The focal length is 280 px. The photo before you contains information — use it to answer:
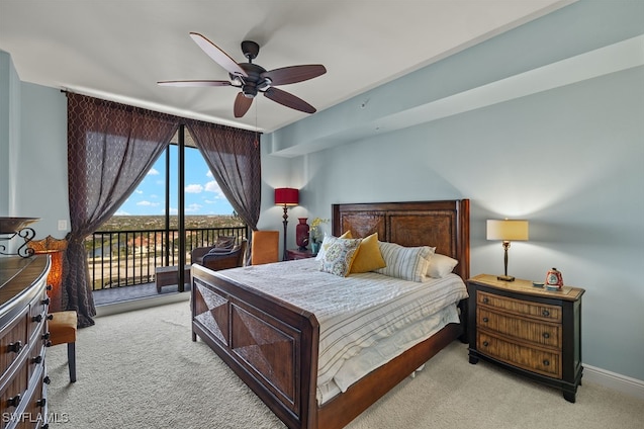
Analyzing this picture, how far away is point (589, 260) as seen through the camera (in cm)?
236

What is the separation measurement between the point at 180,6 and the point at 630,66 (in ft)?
11.1

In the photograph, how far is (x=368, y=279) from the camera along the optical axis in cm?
290

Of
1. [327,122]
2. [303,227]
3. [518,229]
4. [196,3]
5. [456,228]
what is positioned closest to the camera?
[196,3]

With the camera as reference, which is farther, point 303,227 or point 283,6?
point 303,227

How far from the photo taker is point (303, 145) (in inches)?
182

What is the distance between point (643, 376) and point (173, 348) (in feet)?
13.1

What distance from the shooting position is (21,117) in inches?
128

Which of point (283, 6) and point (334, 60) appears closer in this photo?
point (283, 6)

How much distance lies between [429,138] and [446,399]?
8.91 ft

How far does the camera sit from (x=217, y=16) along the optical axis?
7.03ft

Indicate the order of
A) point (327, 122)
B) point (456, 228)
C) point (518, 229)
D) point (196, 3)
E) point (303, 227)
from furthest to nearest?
1. point (303, 227)
2. point (327, 122)
3. point (456, 228)
4. point (518, 229)
5. point (196, 3)

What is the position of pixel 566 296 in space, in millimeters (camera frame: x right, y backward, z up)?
(1819, -2105, -613)

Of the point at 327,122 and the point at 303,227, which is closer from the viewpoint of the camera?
the point at 327,122

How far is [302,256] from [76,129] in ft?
11.2

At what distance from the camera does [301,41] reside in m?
2.49

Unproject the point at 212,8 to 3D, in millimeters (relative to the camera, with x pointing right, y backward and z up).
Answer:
(-793, -2058, 1493)

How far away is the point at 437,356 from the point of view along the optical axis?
8.95ft

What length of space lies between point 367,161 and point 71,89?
12.6 ft

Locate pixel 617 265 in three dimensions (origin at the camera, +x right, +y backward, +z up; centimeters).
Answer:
(234, -224, -41)

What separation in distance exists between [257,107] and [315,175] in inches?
63.7

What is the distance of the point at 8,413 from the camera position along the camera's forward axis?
3.29 feet

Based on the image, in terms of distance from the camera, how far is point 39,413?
1.43m
